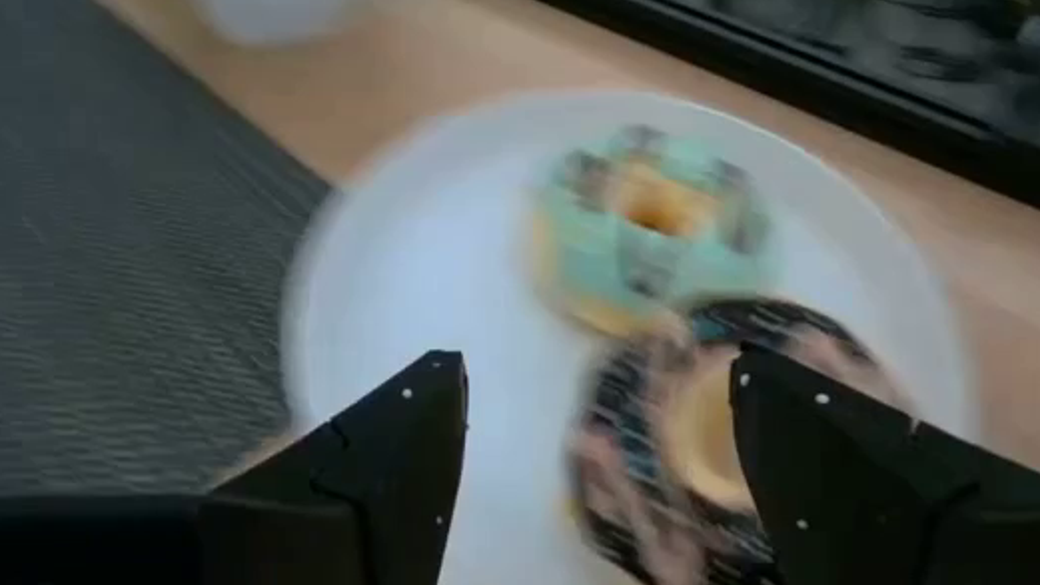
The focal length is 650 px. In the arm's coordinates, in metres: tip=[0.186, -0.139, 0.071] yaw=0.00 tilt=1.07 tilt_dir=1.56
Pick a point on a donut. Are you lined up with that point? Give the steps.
Donut: pixel (649, 222)
Going straight down, the gripper lands at: (574, 479)
Gap right in the image: about 0.028 m
Gap up in the image: about 0.091 m
Image right, in the arm's axes = (cos(yaw), sin(yaw)) = (cos(0.00), sin(0.00)) = (1.000, 0.000)
Image up, in the arm's axes = (-sin(yaw), cos(yaw)) = (0.000, 1.000)
Move = gap right * image right + gap up * image up = 0.028 * (1.000, 0.000) + 0.091 * (0.000, 1.000) = (0.028, 0.091) m
New position = tip + move = (0.186, -0.139) + (0.028, 0.091) = (0.214, -0.048) m
Length of the move = sqrt(0.028^2 + 0.091^2) = 0.095 m
Lined up (within 0.02 m)? 0.095 >= 0.02, so no
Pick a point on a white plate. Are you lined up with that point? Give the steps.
White plate: pixel (410, 282)
Going straight down, the gripper lands at: (574, 479)
Gap right in the image: about -0.048 m
Gap up in the image: about 0.071 m
Image right, in the arm's axes = (cos(yaw), sin(yaw)) = (cos(0.00), sin(0.00)) = (1.000, 0.000)
Image up, in the arm's axes = (-sin(yaw), cos(yaw)) = (0.000, 1.000)
Move = gap right * image right + gap up * image up = -0.048 * (1.000, 0.000) + 0.071 * (0.000, 1.000) = (-0.048, 0.071) m
New position = tip + move = (0.186, -0.139) + (-0.048, 0.071) = (0.138, -0.068) m
Length of the move = sqrt((-0.048)^2 + 0.071^2) = 0.086 m
Lined up (within 0.02 m)? 0.086 >= 0.02, so no
